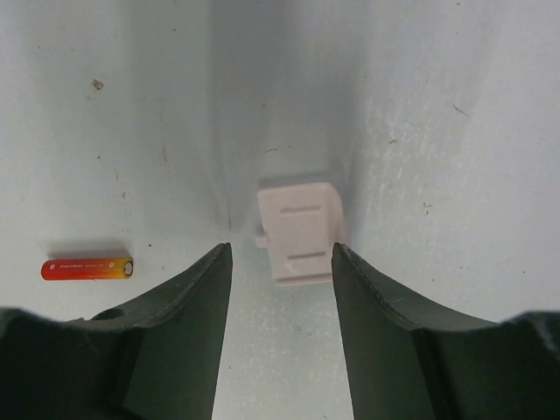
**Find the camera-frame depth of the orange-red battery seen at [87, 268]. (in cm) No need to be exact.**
16 cm

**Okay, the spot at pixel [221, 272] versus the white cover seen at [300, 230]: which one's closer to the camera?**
the spot at pixel [221, 272]

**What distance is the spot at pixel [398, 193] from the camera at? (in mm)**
144 mm

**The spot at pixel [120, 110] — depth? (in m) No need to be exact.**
0.14 m

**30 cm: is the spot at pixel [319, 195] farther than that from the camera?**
no

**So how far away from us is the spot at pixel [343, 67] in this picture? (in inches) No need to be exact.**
5 in

